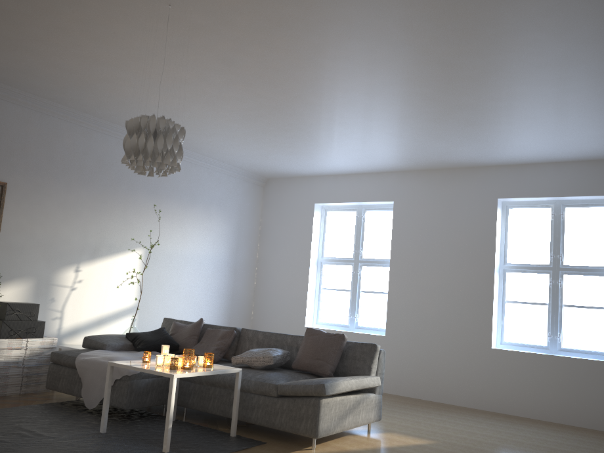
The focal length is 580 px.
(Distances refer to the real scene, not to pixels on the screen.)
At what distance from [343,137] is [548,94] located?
219 centimetres

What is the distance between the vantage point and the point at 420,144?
6185mm

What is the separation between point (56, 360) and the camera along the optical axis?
5.10m

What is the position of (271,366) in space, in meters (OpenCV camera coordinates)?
(-0.26, 1.21, 5.00)

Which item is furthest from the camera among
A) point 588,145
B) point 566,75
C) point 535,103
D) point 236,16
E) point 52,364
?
point 588,145

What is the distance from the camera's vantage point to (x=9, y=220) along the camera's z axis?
5446mm

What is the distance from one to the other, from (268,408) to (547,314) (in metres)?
3.71

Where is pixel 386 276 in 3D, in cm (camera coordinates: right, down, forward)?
(111, 66, 766)

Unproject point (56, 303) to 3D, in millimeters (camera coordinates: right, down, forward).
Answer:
(-2476, 777, 5845)

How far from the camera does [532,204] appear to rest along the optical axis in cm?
673

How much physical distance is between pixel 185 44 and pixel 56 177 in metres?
2.51

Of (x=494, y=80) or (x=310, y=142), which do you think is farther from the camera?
(x=310, y=142)

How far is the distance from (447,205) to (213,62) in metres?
3.76

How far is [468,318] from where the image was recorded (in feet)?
22.1

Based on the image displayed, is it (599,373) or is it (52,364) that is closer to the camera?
(52,364)

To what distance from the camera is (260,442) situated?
13.9 ft

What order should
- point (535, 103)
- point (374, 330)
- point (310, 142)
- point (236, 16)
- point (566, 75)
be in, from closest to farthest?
point (236, 16) → point (566, 75) → point (535, 103) → point (310, 142) → point (374, 330)

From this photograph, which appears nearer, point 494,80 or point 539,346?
point 494,80

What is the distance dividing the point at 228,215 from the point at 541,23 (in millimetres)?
5311

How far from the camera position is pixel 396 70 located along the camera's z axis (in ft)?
14.1

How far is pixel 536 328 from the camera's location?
21.5 ft

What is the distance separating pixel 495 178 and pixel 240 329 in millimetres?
3446

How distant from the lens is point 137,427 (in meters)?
4.40
